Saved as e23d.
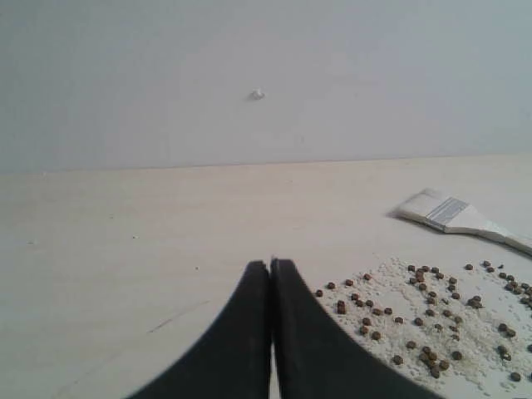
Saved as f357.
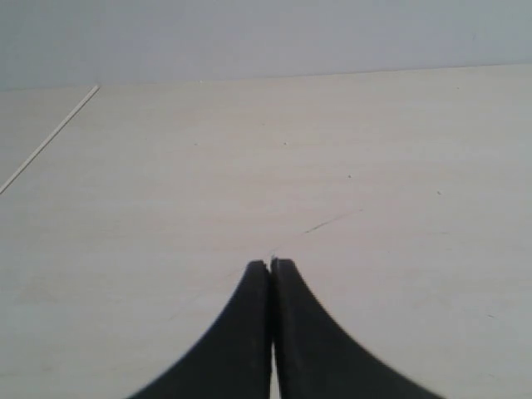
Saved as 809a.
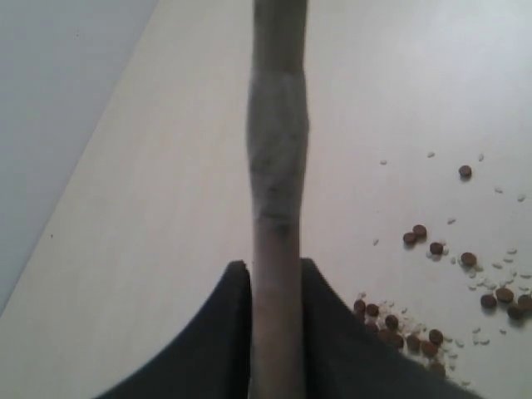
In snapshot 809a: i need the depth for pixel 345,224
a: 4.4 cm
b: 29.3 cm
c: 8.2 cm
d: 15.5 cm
b
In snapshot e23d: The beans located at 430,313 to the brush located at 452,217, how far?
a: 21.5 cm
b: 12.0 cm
a
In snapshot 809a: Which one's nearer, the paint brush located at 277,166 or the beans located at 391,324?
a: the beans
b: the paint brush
b
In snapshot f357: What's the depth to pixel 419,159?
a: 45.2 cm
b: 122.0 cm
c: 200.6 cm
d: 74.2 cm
a
